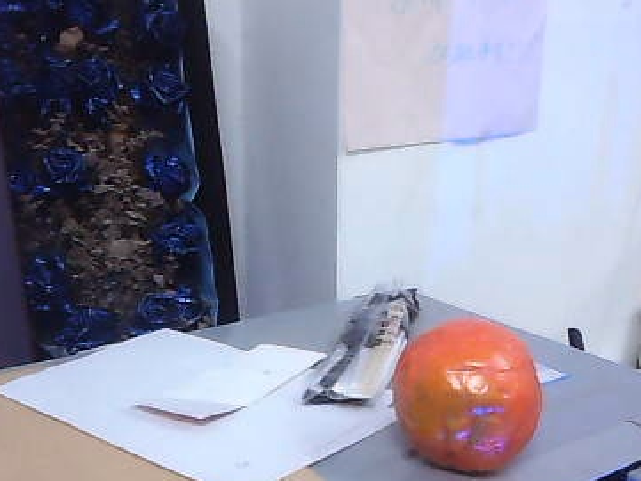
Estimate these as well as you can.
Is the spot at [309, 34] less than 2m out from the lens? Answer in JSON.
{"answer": true}
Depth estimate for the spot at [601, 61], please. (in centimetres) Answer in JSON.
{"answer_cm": 101.2}
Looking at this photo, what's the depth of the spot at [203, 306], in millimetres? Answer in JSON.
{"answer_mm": 795}
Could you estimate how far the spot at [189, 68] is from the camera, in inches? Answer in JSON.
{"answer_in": 31.4}
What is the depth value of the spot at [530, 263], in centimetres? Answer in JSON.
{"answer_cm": 101.5}
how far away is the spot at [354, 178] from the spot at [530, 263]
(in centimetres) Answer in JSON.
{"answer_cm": 31.1}
